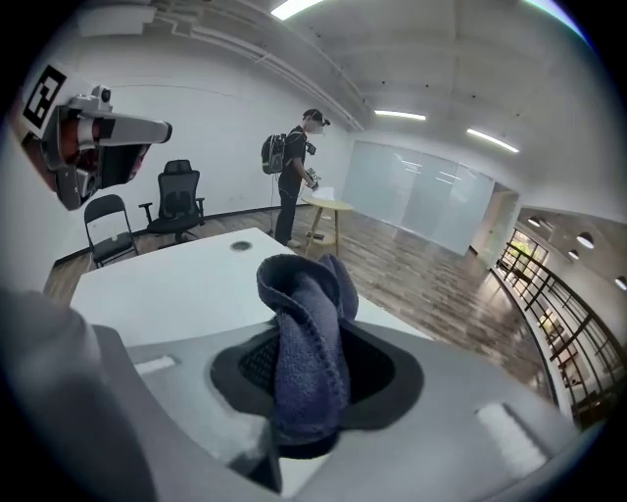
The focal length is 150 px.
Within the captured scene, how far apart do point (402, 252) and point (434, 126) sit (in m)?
3.529

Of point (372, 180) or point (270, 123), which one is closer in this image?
point (270, 123)

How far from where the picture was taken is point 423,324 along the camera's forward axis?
1.073 m

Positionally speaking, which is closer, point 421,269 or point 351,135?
point 421,269

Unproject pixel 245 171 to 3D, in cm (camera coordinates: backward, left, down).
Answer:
(-228.4, 126.0, -131.8)

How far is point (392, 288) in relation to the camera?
1.470 meters

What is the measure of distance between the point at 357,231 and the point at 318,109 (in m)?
2.931

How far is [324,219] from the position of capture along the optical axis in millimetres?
3223

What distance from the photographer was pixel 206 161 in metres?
1.712

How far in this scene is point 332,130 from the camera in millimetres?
3275

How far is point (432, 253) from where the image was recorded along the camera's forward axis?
2.701 meters

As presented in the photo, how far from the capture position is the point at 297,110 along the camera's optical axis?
2.337m

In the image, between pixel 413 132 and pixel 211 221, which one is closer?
pixel 211 221

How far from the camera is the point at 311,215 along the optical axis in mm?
3316

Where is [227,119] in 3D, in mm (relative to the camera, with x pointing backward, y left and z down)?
(-1599, 1335, -1894)

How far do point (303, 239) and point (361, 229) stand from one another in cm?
146.2

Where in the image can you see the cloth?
(309, 333)

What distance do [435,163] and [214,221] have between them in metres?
5.094
